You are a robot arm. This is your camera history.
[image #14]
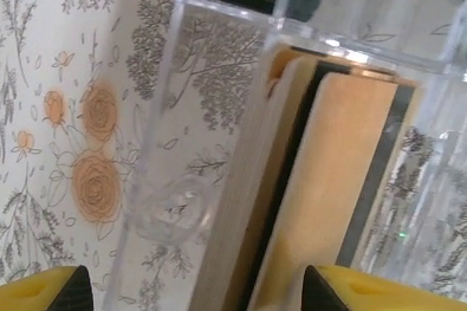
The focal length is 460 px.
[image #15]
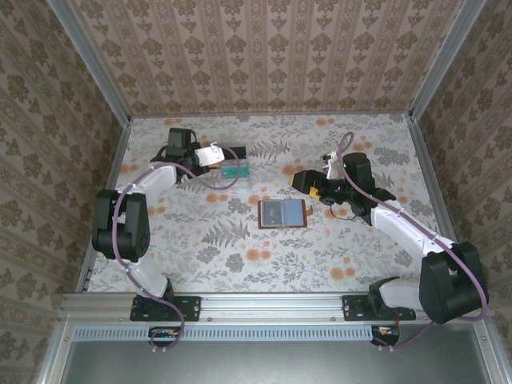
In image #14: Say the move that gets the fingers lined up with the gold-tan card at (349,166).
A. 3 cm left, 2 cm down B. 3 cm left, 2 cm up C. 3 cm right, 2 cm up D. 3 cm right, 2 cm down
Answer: C. 3 cm right, 2 cm up
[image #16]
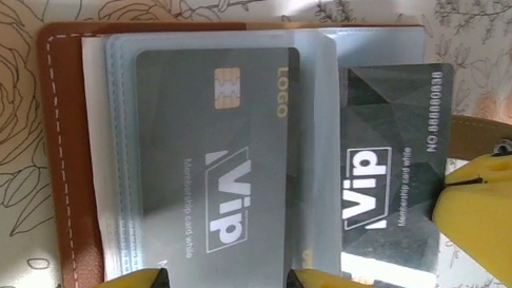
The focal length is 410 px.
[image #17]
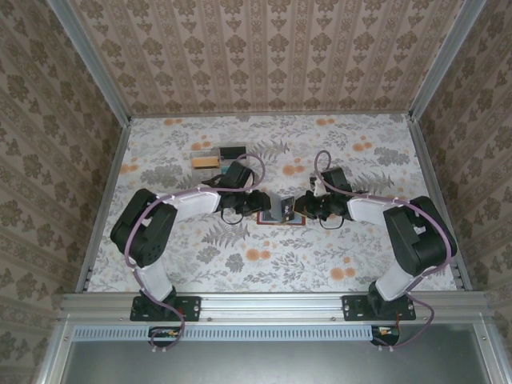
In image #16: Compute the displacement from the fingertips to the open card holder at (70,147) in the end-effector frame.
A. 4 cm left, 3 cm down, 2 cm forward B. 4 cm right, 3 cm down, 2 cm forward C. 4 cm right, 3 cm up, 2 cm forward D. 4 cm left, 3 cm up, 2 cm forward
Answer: D. 4 cm left, 3 cm up, 2 cm forward
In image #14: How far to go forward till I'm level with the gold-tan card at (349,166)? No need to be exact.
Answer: 1 cm.
